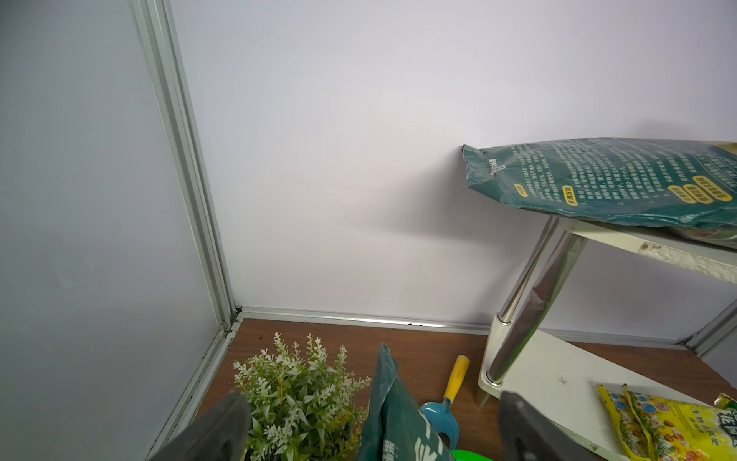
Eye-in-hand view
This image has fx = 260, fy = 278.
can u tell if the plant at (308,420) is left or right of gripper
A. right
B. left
B. left
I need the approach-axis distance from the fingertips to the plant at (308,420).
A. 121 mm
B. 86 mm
B. 86 mm
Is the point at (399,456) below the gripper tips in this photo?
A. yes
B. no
A. yes
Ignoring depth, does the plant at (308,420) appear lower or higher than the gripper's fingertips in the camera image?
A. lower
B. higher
A. lower
